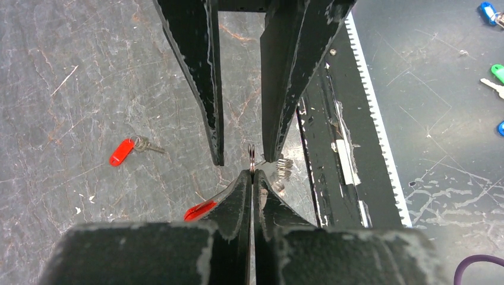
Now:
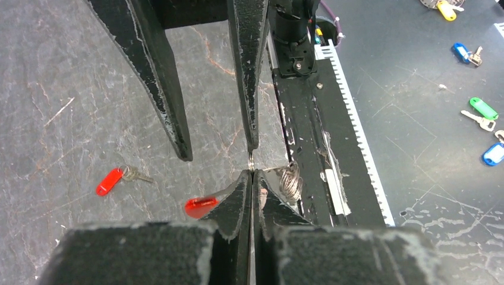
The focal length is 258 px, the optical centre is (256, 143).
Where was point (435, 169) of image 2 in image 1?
[447, 140]
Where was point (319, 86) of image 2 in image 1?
[332, 52]
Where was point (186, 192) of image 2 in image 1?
[198, 162]
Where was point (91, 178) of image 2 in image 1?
[103, 148]
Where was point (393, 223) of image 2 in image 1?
[401, 193]
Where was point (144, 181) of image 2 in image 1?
[155, 151]
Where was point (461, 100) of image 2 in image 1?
[482, 67]
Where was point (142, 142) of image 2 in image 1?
[151, 112]
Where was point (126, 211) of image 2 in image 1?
[140, 180]
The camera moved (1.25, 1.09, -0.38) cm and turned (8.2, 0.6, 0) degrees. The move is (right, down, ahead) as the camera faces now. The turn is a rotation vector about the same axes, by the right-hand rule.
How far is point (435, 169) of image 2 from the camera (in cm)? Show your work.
Same point in image 1: (447, 140)
Lens distortion: small
Without the rotation = (447, 140) rotated by (-8.2, -0.6, 0) degrees = (444, 177)
Disparity in x = 444 - 435 = 9 px, too small to triangulate
Estimated depth ≈ 39.5 cm
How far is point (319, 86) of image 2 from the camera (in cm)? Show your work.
Same point in image 1: (332, 52)
Lens distortion: small
Without the rotation = (332, 52) rotated by (-8.2, -0.6, 0) degrees = (326, 92)
Disparity in x = 326 - 319 = 7 px, too small to triangulate
Estimated depth ≈ 46.2 cm
